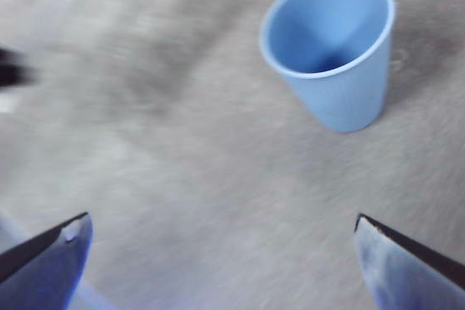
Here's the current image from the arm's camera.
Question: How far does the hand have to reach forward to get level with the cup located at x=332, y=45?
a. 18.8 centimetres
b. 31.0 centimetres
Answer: a

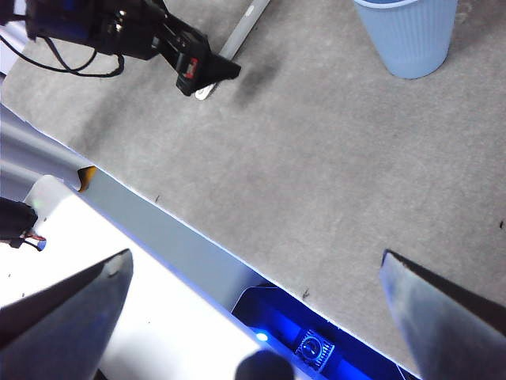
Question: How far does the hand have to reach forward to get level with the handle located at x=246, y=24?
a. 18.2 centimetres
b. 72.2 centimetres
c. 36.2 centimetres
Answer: c

